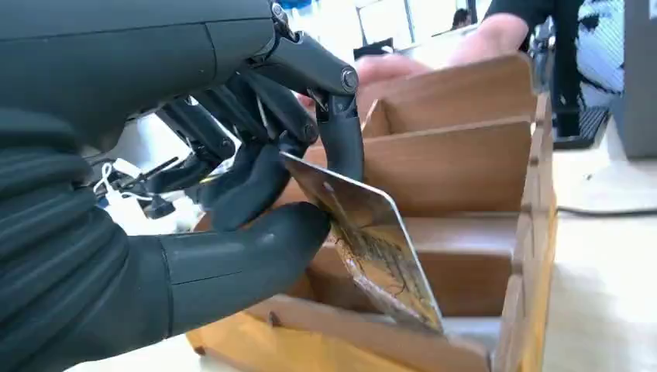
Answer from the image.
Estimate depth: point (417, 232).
20.2 centimetres

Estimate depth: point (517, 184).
17.7 centimetres

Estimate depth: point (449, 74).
21.1 centimetres

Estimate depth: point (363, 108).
25.4 centimetres

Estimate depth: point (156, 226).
47.2 centimetres

